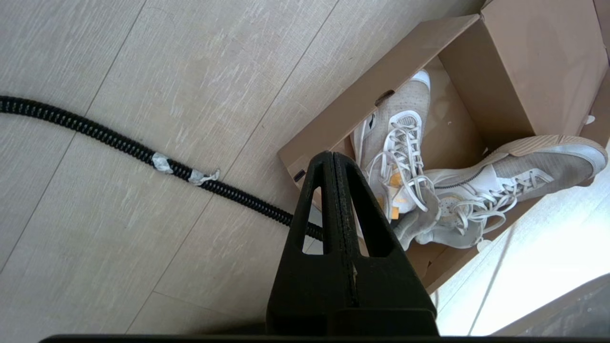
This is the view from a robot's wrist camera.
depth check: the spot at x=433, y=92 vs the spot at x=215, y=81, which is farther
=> the spot at x=433, y=92
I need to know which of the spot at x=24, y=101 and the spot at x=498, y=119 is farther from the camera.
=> the spot at x=498, y=119
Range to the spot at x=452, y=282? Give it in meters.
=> 0.706 m
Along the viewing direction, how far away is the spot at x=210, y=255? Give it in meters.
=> 0.539 m
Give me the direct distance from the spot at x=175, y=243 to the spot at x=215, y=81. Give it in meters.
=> 0.272 m
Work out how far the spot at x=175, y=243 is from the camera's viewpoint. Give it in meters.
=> 0.515 m
